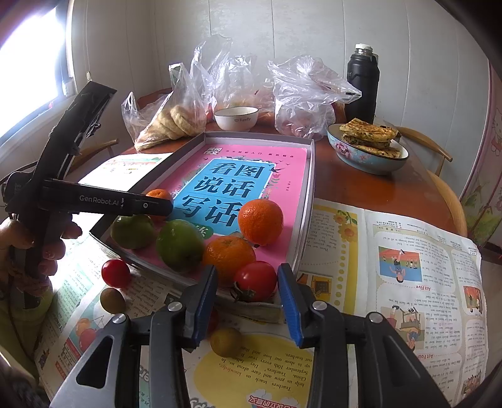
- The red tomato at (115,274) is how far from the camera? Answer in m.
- 0.148 m
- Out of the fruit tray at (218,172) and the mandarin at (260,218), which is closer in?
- the mandarin
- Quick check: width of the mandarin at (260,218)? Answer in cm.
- 4.0 cm
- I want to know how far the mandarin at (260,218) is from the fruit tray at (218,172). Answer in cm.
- 16.4 cm
